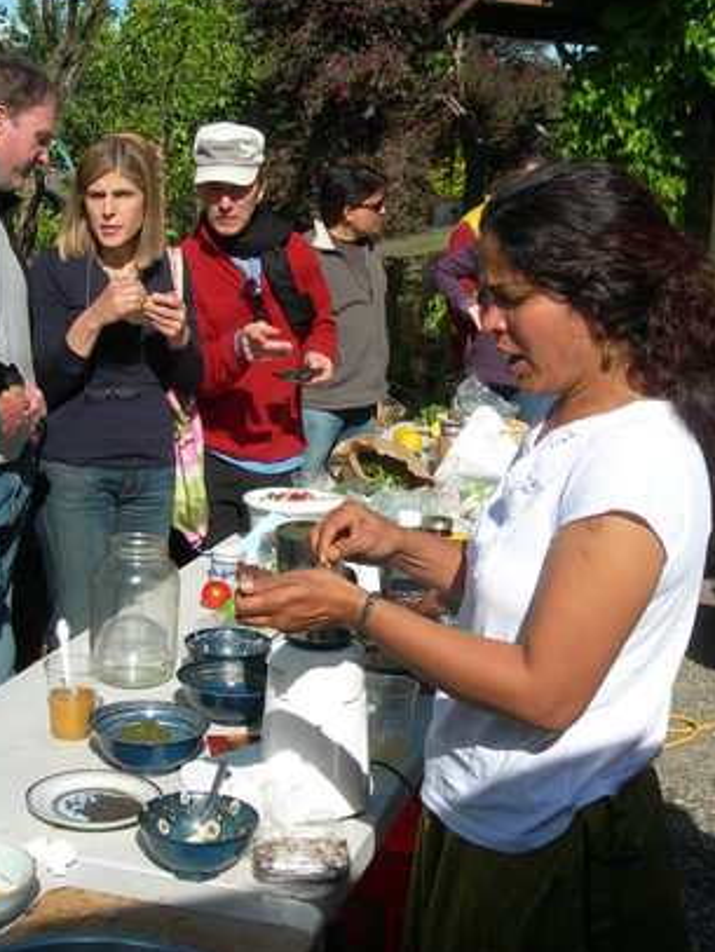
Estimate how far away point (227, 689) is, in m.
2.535
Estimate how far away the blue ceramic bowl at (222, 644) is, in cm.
273.8
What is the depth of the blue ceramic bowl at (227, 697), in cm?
256.9
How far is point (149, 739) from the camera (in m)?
2.297
